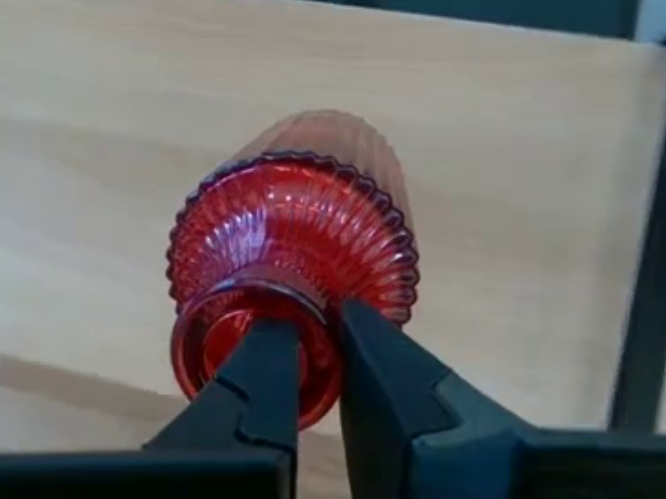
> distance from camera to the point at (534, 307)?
roughly 27.3 cm
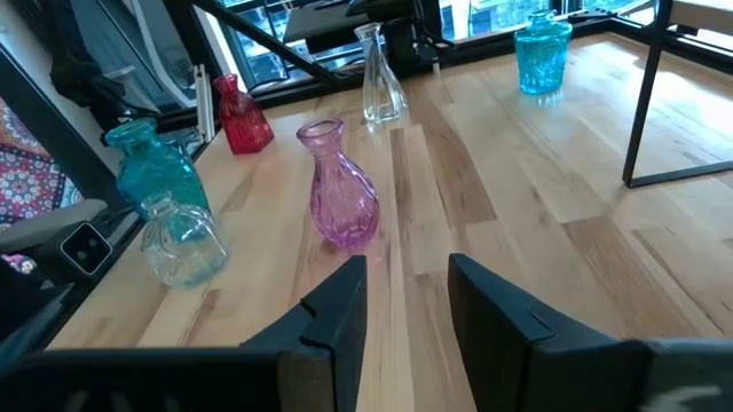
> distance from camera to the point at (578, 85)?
roughly 50.6 cm
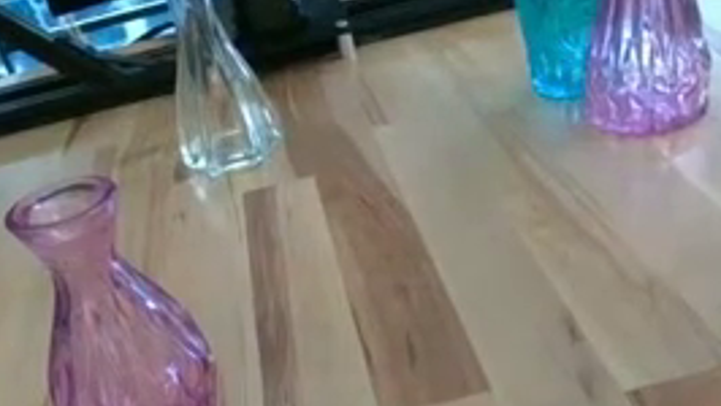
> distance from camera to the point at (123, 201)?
roughly 55.7 cm
